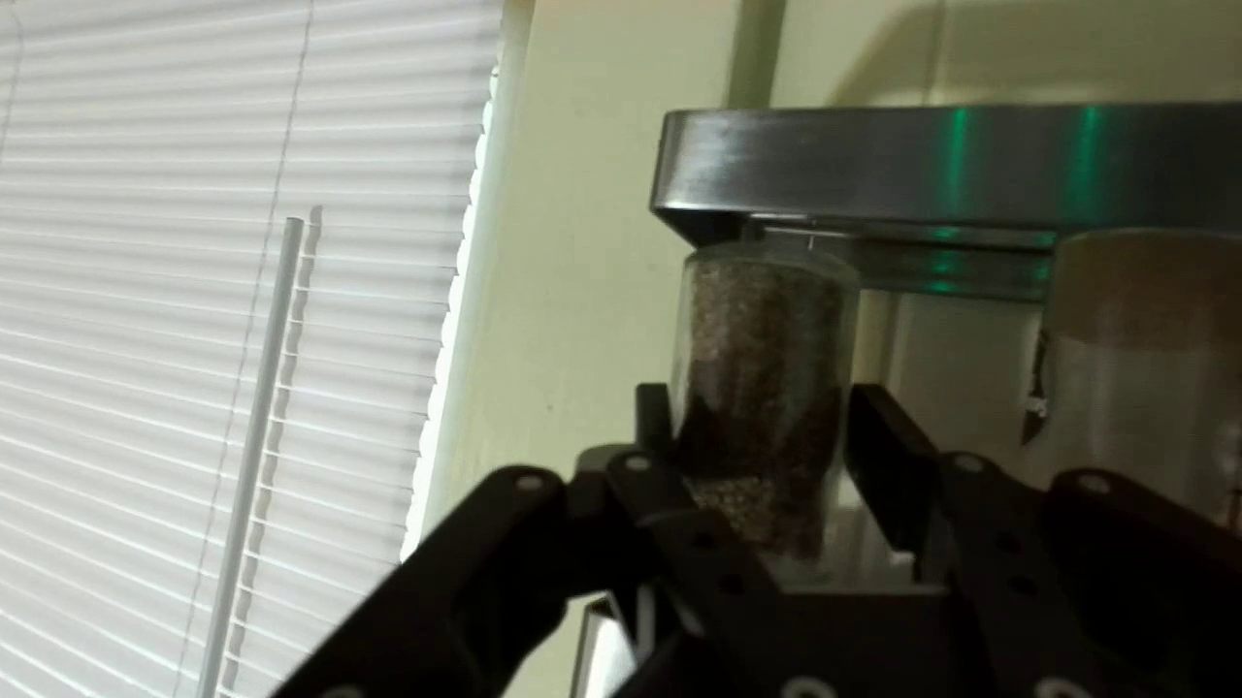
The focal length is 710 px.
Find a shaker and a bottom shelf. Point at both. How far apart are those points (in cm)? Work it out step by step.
Shaker: pixel (761, 340), depth ≈ 15.0 cm
Bottom shelf: pixel (923, 160), depth ≈ 15.3 cm
Offset across the image ≈ 5.2 cm
Depth offset = 15.3 − 15.0 = 0.3 cm
Straight-line distance = √(offset across the image² + depth offset²) = √(5.2² + 0.3²) = 5.2 cm
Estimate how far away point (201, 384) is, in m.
0.487
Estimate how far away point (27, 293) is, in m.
0.595
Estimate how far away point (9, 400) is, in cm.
58.8
